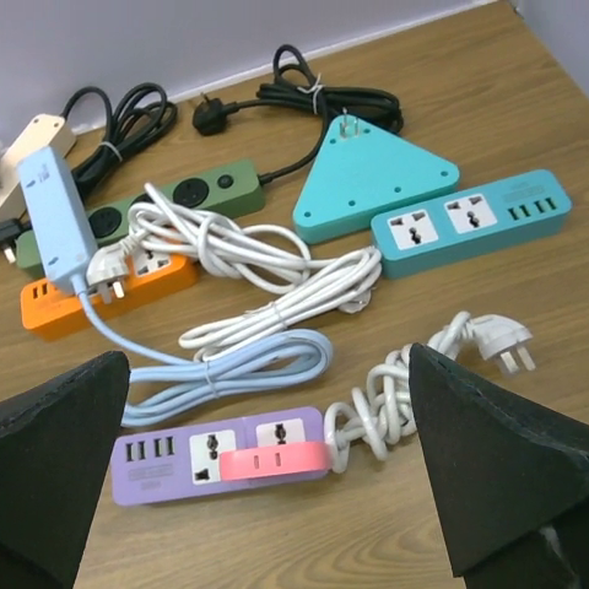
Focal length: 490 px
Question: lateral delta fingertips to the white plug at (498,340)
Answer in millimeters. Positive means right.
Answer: +148

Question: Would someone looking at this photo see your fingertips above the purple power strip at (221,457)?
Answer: Yep

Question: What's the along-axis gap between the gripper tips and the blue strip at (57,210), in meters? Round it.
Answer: 0.27

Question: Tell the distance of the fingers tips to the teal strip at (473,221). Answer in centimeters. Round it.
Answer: 31

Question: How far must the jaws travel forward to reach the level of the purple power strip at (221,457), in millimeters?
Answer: 30

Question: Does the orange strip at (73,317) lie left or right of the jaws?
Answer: left

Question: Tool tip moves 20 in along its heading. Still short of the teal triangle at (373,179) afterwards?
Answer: Nope

